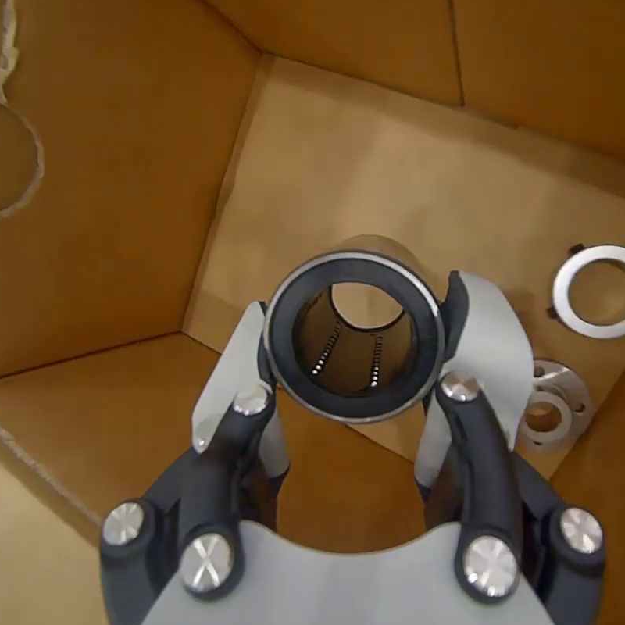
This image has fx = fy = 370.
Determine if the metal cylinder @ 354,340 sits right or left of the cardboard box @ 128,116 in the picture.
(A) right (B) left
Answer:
A
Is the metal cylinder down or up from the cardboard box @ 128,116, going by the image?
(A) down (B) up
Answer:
A
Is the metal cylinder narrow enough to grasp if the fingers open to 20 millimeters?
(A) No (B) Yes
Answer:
A
